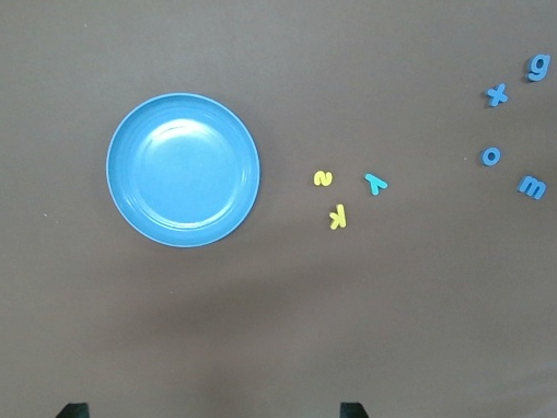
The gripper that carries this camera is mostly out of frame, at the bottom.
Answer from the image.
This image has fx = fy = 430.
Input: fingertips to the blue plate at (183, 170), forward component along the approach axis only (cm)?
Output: Close to 41.5 centimeters.
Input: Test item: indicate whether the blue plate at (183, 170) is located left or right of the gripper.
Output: Easy: left.
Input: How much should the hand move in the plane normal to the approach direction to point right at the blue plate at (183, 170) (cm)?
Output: It's 7.0 centimeters left and 13.6 centimeters up.
